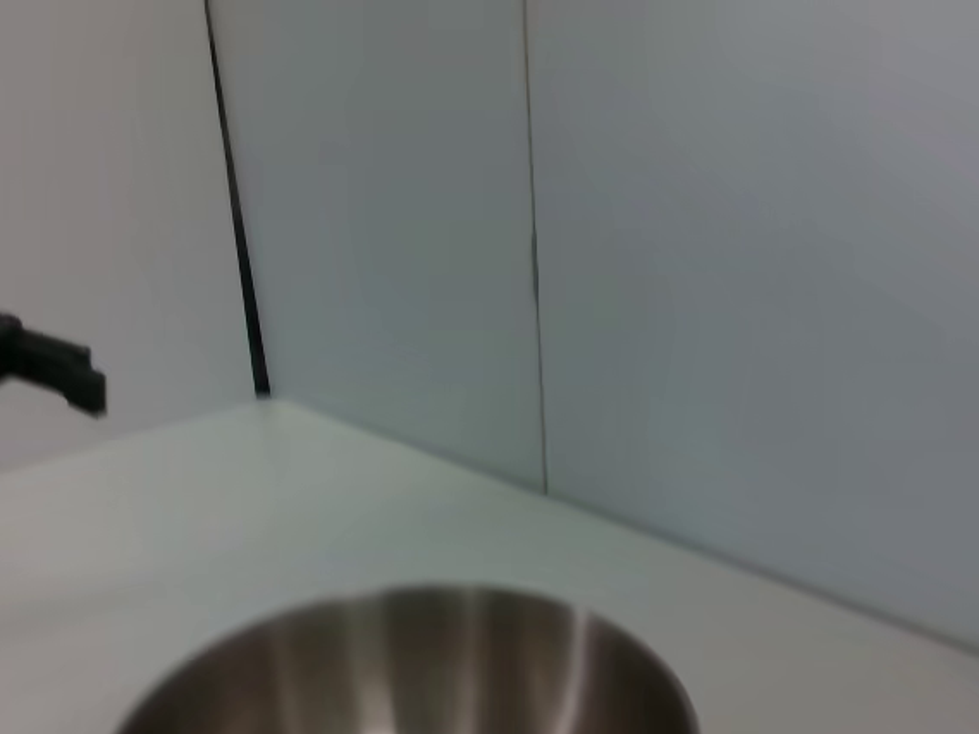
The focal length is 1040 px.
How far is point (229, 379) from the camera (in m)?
1.07
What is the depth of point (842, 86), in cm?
53.0
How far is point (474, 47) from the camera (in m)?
0.73
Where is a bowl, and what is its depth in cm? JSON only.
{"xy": [518, 695], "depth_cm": 47.7}
